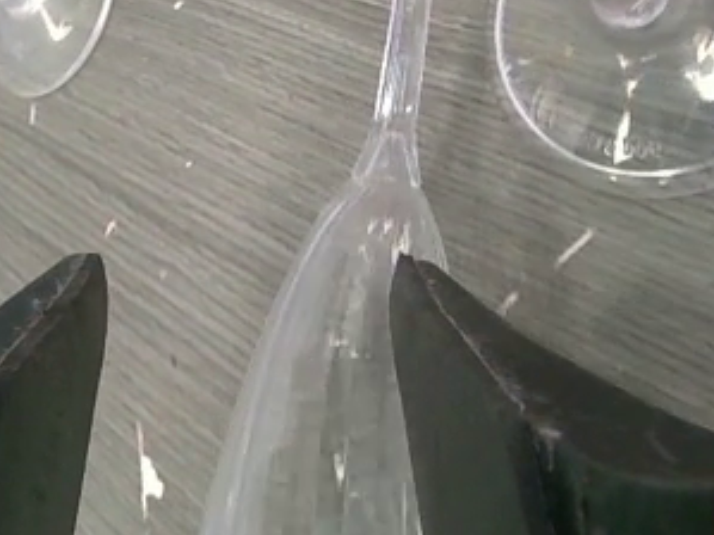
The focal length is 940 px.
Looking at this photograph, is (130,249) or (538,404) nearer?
(538,404)

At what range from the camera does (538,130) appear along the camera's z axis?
0.187m

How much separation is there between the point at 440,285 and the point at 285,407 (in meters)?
0.096

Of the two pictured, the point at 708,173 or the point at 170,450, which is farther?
the point at 170,450

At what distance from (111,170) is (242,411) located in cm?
8.2

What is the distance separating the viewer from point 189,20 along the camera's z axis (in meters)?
0.247

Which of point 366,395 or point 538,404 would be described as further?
point 366,395

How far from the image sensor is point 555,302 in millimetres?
184

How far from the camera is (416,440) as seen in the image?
132 millimetres

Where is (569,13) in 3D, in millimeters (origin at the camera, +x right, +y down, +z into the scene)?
(41, -50, 185)

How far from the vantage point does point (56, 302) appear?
0.118 metres

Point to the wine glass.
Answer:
(309, 397)

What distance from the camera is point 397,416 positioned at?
0.202 meters

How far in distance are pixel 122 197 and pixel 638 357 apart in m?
0.147

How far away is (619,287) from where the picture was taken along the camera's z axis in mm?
177

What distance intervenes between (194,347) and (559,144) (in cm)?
10.7

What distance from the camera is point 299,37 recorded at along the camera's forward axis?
224 millimetres

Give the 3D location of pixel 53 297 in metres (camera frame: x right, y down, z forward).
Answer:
(-0.040, 0.004, 0.121)
